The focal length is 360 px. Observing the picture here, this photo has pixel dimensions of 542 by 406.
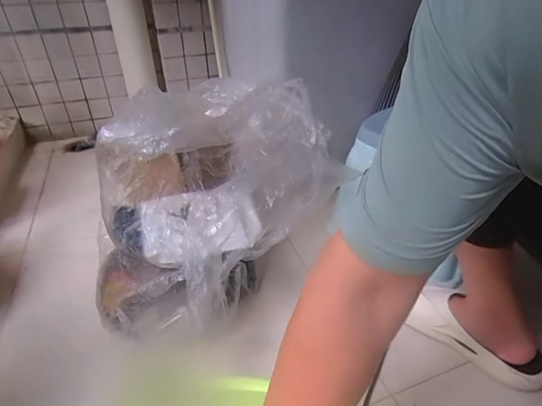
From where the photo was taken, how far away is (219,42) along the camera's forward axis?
95.2 centimetres

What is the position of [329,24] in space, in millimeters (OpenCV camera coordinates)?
(137, -418, 835)

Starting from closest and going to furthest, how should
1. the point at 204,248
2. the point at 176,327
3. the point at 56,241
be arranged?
1. the point at 204,248
2. the point at 176,327
3. the point at 56,241

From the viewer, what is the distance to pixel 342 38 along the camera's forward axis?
0.884m

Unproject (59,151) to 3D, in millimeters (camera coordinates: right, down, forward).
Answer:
(-736, -180, 1237)

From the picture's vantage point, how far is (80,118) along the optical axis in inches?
51.28

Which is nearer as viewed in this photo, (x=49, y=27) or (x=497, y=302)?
(x=497, y=302)

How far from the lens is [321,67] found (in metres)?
0.917

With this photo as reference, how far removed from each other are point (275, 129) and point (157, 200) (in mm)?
264

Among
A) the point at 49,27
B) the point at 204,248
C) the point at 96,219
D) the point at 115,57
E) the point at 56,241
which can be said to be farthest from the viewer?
the point at 115,57

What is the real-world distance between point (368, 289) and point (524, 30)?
19.3 centimetres

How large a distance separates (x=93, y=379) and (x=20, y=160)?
2.924ft

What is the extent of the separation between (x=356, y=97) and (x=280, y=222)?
590mm

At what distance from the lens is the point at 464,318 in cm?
55.3

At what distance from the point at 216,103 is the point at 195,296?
0.399m

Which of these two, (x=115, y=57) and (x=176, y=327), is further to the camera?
(x=115, y=57)

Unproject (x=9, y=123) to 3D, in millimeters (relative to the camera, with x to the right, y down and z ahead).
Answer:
(-866, -263, 1178)

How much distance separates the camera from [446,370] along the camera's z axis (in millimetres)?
586

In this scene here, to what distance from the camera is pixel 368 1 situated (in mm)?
849

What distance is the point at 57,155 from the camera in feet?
3.973

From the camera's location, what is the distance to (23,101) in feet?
3.929

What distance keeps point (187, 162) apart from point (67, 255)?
42.3 centimetres

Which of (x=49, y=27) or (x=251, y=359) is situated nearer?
(x=251, y=359)
